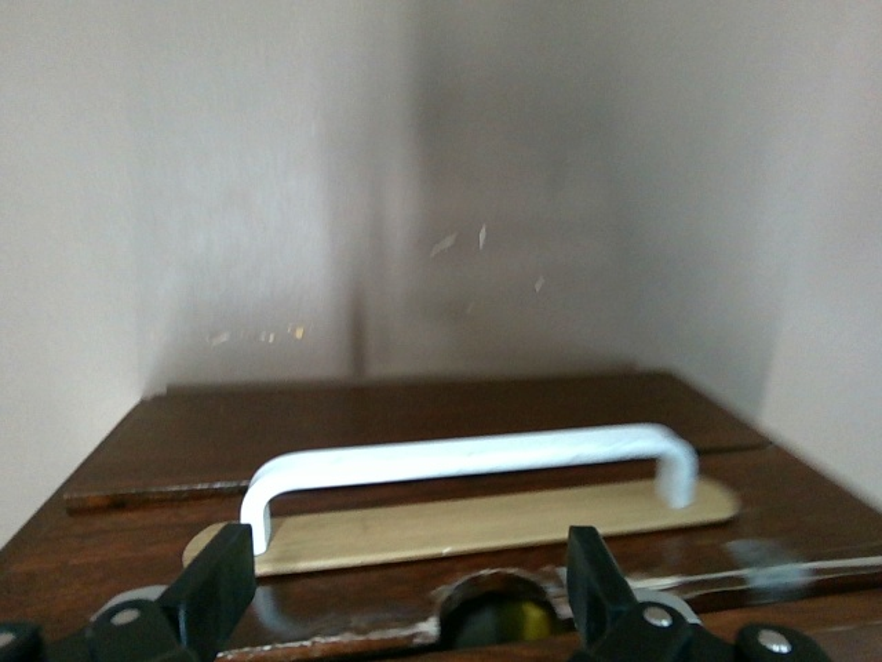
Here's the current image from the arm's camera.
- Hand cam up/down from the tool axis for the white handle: Up
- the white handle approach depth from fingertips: 1.9 centimeters
